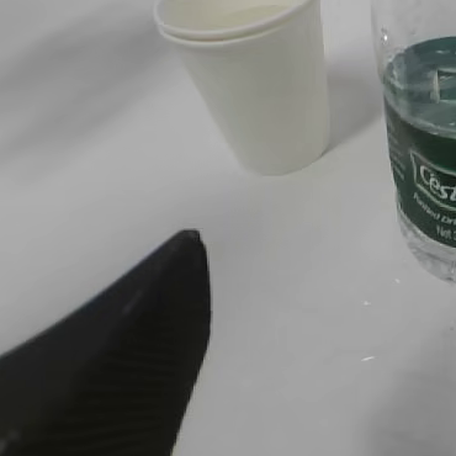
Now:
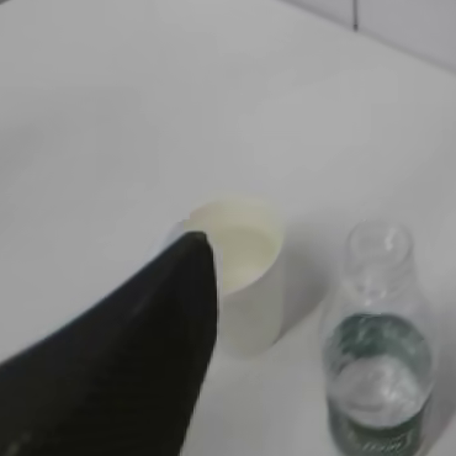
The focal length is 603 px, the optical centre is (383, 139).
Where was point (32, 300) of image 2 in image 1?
[22, 140]
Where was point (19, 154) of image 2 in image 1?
[26, 23]
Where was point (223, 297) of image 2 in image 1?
[233, 36]
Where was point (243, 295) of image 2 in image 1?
[261, 41]
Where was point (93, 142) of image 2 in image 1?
[107, 8]
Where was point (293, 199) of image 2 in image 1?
[335, 35]
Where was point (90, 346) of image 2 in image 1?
on the gripper
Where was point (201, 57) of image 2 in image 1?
out of view
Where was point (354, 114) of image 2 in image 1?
out of view
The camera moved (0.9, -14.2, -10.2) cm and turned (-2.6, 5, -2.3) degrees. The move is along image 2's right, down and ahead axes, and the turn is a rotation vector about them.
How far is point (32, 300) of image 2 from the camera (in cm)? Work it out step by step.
Same point in image 1: (22, 140)
Lens distortion: small
With the camera's turn undone = (22, 140) rotated by (2.6, -5, 2.3) degrees = (-53, 95)
Disparity in y = 95 - 300 = -205 px
Pixels from centre = 95 - 139 = -44 px
Depth = (focal length * move down - pixels from centre * move ahead) / disparity = (603 * (-14.2) - (-44) * (-10.2)) / (-205) = (-8562.6 - 448.8) / (-205) = -9011.4 / (-205) = 44.0 cm
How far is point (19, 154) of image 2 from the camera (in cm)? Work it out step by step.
Same point in image 1: (26, 23)
Lens distortion: small
With the camera's turn undone = (26, 23) rotated by (2.6, -5, 2.3) degrees = (-48, -30)
Disparity in y = -30 - 154 = -184 px
Pixels from centre = -30 - 139 = -169 px
Depth = (focal length * move down - pixels from centre * move ahead) / disparity = (603 * (-14.2) - (-169) * (-10.2)) / (-184) = (-8562.6 - 1723.8) / (-184) = -10286.4 / (-184) = 55.9 cm
